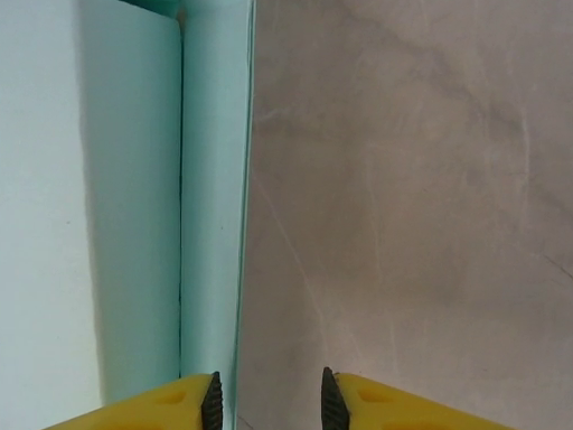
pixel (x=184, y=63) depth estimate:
106 mm
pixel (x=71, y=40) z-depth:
70 mm
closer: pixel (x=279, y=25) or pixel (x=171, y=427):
pixel (x=171, y=427)
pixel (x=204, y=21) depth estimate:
102 mm
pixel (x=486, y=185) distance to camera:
104 mm
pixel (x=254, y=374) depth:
130 mm
